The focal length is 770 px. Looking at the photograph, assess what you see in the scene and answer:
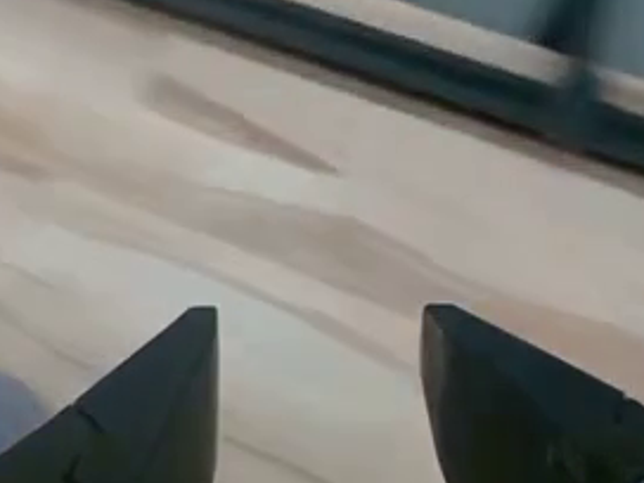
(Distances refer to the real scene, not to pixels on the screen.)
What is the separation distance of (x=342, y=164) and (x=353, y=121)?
0.070ft

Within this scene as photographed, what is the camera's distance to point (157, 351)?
3.46 inches

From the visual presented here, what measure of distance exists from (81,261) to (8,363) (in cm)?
5.7

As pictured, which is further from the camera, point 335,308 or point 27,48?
point 27,48

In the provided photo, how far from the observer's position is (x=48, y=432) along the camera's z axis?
6.8 centimetres

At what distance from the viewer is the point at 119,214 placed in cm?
35.7

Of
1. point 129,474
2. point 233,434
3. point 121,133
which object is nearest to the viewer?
point 129,474

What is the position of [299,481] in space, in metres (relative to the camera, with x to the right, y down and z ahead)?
(-0.011, 0.102, 0.333)

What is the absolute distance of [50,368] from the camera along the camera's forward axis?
345mm

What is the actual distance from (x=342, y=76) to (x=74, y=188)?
13.9cm

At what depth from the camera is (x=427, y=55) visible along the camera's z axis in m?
0.351

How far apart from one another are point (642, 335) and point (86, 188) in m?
0.256

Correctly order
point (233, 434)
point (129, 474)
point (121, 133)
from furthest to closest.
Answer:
1. point (121, 133)
2. point (233, 434)
3. point (129, 474)

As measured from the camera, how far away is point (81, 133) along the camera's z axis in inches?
14.36

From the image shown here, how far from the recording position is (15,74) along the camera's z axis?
0.371m

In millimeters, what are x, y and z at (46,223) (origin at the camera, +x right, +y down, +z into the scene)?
(-133, -8, 357)

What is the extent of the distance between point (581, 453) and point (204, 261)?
294mm

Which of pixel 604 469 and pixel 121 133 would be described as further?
pixel 121 133

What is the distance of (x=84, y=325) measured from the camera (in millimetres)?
348

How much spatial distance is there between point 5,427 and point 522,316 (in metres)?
0.217

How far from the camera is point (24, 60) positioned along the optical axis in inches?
14.66

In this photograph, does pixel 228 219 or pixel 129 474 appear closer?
pixel 129 474

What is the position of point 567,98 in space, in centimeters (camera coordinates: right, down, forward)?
(10.2, -6.1, 33.1)
